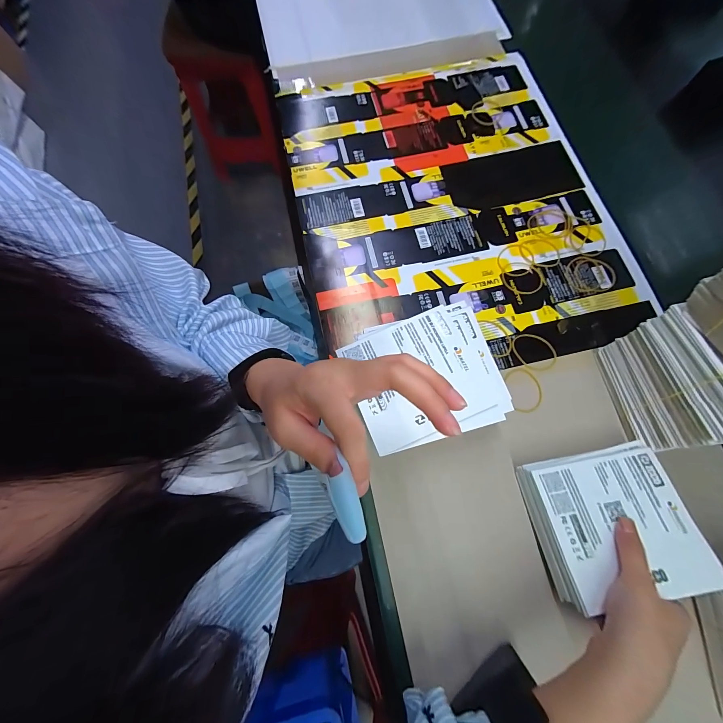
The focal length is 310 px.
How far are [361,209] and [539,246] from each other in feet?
0.784

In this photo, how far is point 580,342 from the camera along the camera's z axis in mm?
360

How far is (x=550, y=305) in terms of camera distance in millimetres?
373

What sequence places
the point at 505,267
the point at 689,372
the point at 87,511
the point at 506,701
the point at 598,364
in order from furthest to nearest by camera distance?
the point at 505,267 > the point at 598,364 > the point at 689,372 > the point at 506,701 > the point at 87,511

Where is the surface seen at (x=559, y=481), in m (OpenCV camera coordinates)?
(0.185, 0.113, 0.287)

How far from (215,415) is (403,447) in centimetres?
16.1

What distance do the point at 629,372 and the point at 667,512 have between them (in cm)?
13.0

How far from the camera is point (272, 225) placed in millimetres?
1410

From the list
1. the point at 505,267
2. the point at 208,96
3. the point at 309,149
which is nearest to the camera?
the point at 505,267

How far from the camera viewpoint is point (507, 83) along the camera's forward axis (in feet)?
1.578

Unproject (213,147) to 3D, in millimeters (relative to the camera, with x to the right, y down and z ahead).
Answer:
(-648, -936, 1343)

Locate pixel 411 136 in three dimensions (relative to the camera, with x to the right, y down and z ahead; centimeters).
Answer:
(7.4, -33.3, 45.4)

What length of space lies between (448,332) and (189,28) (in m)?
1.399

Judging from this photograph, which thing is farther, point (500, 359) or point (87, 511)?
point (500, 359)

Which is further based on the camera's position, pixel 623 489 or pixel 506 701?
pixel 623 489

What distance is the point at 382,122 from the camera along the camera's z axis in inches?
18.41

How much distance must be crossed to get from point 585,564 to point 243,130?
1668mm

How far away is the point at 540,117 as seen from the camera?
46.2 cm

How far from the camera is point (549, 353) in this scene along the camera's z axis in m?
0.357

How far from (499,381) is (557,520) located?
5.21 inches

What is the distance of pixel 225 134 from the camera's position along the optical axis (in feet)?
4.263

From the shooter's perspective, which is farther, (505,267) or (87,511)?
(505,267)

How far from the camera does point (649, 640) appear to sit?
0.719ft
